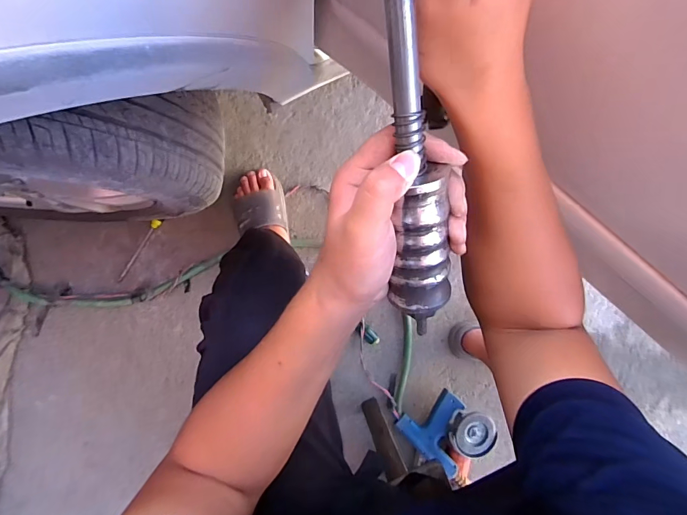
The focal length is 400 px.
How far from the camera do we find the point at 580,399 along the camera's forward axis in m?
0.287

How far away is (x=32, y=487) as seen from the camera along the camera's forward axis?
86.0 cm

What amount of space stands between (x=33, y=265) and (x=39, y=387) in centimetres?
26.1

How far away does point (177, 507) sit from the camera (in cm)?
31.6

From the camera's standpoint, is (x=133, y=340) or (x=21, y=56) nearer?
(x=21, y=56)

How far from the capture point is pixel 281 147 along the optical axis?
3.000ft

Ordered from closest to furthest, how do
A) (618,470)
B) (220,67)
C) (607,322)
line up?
(618,470) < (220,67) < (607,322)

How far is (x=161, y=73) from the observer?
336mm

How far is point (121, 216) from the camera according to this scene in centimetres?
76.8

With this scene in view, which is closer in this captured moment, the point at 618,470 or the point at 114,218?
the point at 618,470

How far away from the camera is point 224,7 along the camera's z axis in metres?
0.319

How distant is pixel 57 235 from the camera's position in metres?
0.817

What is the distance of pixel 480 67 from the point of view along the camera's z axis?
0.736 feet

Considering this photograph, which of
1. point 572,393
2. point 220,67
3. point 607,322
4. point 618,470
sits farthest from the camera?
point 607,322

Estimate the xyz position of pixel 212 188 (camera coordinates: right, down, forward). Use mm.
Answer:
(-195, -103, 600)

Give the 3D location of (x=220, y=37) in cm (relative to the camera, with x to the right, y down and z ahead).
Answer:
(-10.4, -18.7, 34.3)

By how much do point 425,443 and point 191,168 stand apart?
2.513 ft

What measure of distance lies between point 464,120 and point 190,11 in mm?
224

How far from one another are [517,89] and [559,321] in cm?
19.4

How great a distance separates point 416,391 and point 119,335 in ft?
2.222

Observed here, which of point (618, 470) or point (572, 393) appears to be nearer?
point (618, 470)

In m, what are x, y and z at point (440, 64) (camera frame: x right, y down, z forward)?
(0.055, -0.108, 0.227)

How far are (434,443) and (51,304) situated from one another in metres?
0.876
